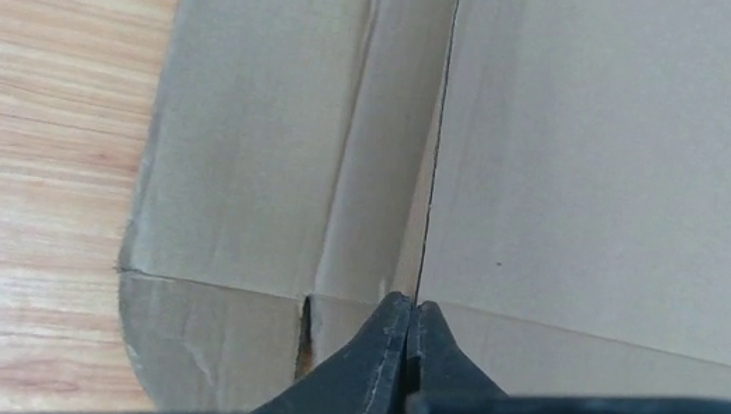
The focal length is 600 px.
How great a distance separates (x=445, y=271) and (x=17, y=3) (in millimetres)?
163

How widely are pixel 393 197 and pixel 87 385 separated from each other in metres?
0.119

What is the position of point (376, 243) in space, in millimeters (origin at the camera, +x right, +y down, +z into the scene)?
(5, 13, 217)

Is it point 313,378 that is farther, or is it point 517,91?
point 517,91

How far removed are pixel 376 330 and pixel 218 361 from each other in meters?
0.106

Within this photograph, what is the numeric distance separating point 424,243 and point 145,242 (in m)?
0.095

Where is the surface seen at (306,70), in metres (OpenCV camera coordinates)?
(-0.020, -0.047, 0.215)

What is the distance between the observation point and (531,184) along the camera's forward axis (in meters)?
0.229

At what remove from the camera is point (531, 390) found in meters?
0.222

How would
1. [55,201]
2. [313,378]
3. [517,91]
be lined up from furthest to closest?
[517,91], [55,201], [313,378]

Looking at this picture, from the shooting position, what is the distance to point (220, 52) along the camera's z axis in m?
0.211

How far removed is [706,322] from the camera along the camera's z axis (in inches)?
9.60

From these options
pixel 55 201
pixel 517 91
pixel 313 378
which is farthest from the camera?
pixel 517 91

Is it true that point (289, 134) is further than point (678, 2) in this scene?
No

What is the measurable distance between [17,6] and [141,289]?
95 millimetres

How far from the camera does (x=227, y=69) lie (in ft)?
0.694

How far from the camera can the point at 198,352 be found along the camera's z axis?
0.203m

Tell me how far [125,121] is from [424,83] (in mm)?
102

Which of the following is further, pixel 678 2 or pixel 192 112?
pixel 678 2

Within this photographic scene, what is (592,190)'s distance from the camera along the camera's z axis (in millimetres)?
234

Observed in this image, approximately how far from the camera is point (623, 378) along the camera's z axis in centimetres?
23.3

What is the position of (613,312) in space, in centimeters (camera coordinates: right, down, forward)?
(10.2, 4.3, 23.6)

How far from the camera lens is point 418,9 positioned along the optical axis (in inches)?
8.69
